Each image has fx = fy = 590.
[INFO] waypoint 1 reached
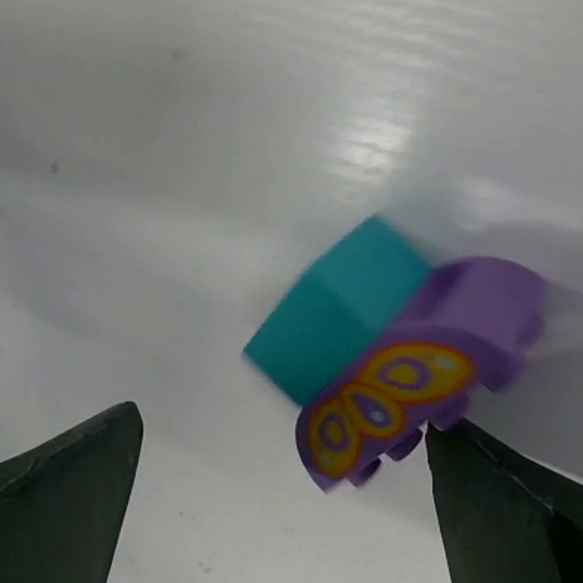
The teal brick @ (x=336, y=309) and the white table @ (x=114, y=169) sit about 86 mm from each other.
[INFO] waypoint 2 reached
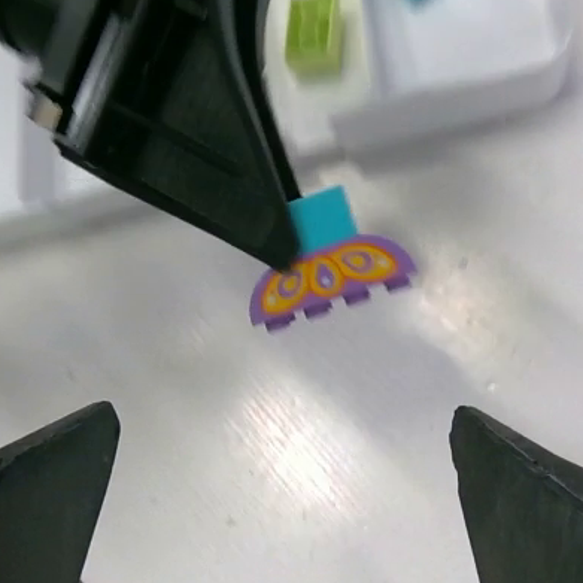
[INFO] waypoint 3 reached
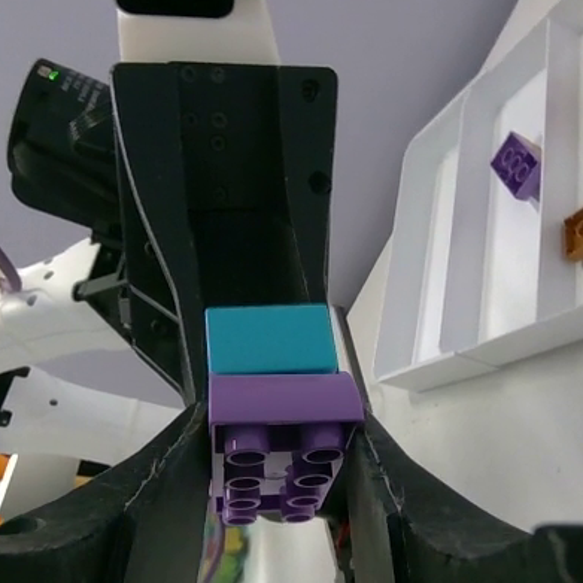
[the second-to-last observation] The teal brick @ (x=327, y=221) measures 20 mm across.
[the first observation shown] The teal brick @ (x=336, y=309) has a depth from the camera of 117 mm.
